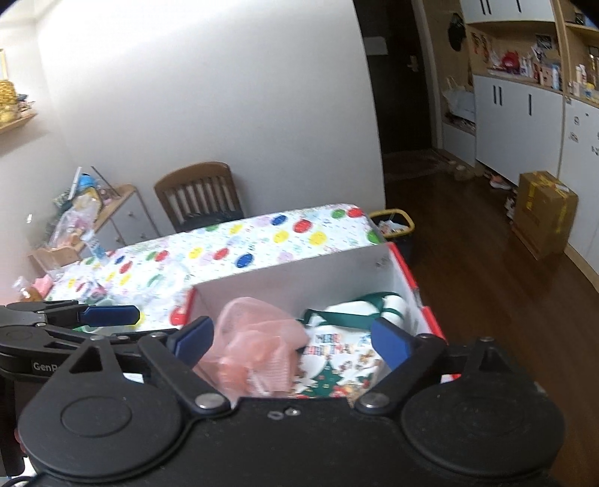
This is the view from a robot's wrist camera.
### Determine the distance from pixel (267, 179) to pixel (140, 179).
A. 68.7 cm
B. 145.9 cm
A

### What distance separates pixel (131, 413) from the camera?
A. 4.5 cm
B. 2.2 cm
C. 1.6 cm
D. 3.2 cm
A

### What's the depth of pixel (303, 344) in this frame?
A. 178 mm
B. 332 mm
B

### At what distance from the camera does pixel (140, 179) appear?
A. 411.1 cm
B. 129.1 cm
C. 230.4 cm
B

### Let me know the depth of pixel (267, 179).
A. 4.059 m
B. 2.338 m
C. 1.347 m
C

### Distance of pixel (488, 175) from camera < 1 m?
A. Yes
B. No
B

